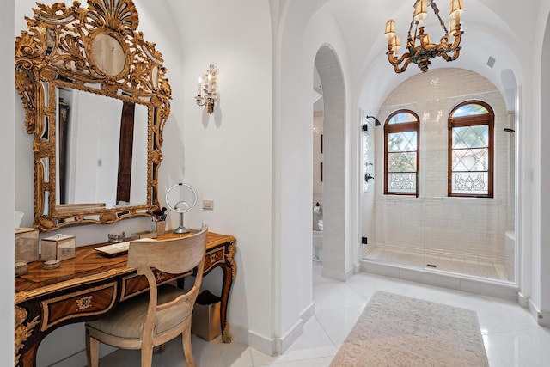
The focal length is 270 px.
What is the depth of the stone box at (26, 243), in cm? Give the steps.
Edges: (26, 227), (26, 263)
Real span: about 18.6 cm
Apparent span = 263 - 227 = 36 px
Depth = focal length * real span / apparent span = 270 * 18.6 / 36 = 139.5 cm
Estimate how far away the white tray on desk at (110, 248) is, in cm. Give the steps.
Edges: (94, 250), (130, 243)
Real span: about 22.6 cm
Apparent span = sqrt((130 - 94)^2 + (250 - 243)^2) = 37 px
Depth = focal length * real span / apparent span = 270 * 22.6 / 37 = 164.9 cm
